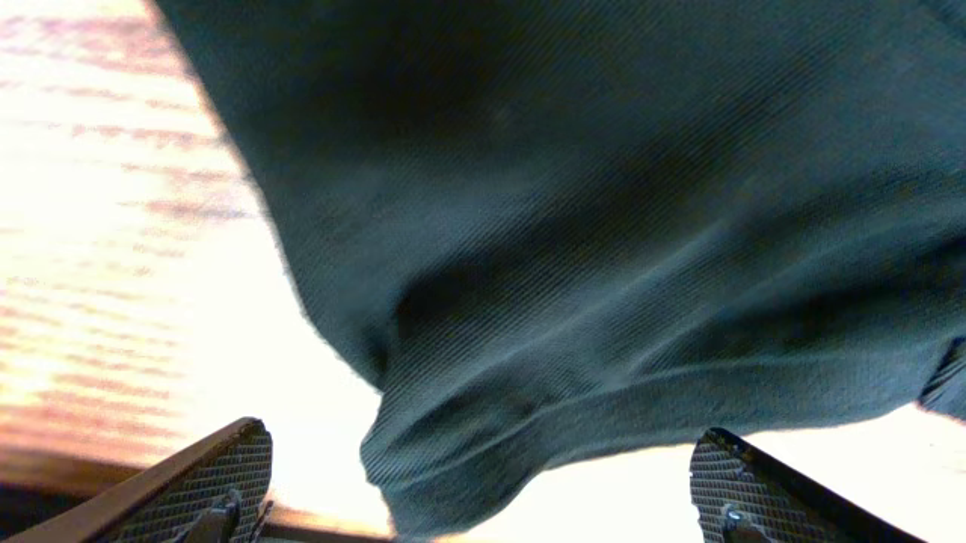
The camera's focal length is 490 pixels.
Can you tell me the distance from the gripper's fingers to the fabric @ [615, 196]?
A. 15 centimetres B. 5 centimetres C. 9 centimetres

B

